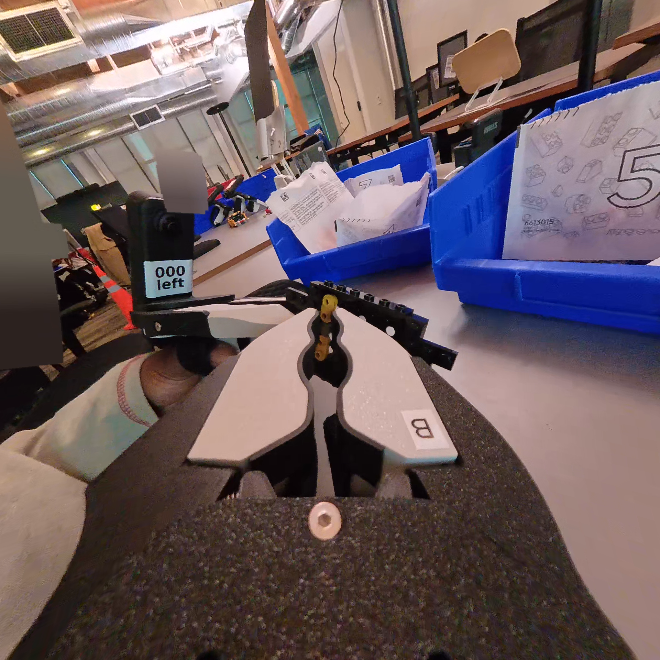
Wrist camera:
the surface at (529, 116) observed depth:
141.3 cm
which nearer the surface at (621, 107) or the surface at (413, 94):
the surface at (621, 107)
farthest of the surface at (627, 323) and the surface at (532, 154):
the surface at (532, 154)
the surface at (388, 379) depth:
8.6 cm
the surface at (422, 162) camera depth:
50.2 cm
